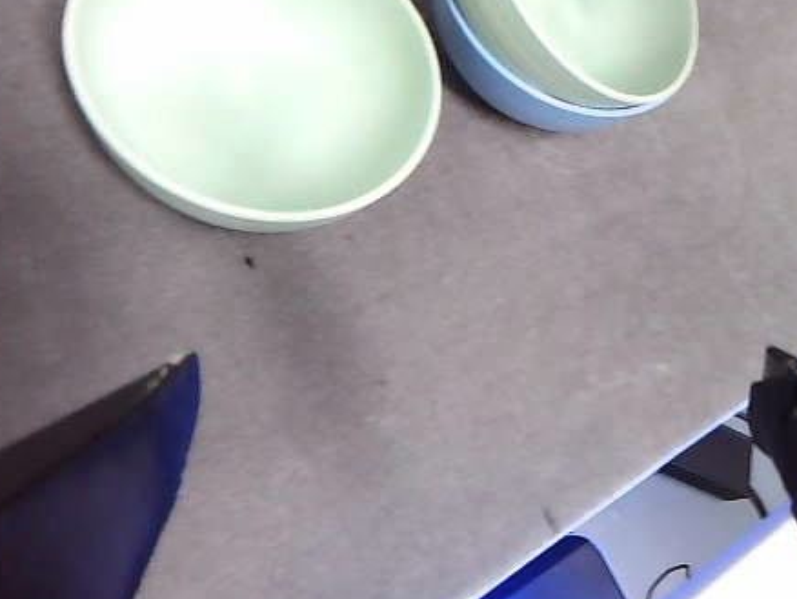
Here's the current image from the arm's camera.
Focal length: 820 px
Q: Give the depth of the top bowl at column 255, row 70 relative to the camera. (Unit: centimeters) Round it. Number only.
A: 36
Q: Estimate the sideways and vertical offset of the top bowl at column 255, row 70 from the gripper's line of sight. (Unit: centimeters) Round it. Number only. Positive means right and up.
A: (-10, +0)
